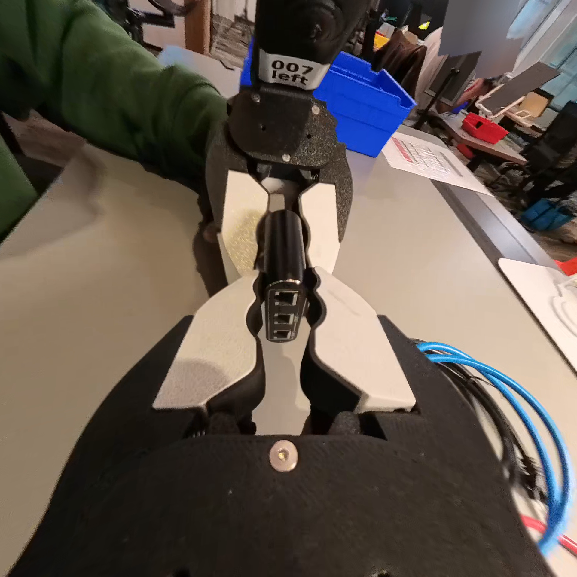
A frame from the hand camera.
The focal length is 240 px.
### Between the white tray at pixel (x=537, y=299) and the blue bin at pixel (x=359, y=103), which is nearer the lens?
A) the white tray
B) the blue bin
A) the white tray

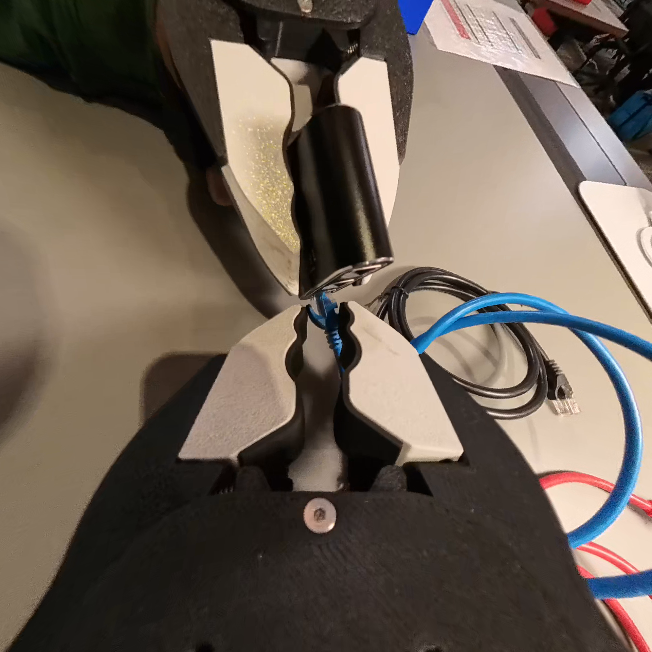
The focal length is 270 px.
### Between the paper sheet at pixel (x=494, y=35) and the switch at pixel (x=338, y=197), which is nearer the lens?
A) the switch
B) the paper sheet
A) the switch

